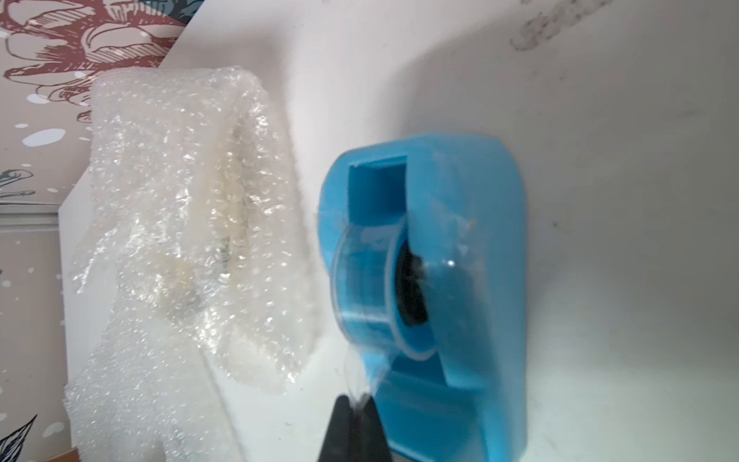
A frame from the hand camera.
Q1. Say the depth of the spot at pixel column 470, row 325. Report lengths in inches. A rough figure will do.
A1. Roughly 4 in.

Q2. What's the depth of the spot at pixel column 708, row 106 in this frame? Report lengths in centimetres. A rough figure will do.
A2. About 9 cm.

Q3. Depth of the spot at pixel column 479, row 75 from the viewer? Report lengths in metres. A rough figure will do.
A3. Depth: 0.12 m.

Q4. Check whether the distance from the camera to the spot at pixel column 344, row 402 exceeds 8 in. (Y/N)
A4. N

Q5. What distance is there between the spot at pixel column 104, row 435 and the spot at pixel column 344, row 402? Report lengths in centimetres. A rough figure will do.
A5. About 50 cm, straight-line.

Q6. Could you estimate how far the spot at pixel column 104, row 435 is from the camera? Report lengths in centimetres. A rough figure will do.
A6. It's roughly 43 cm from the lens.

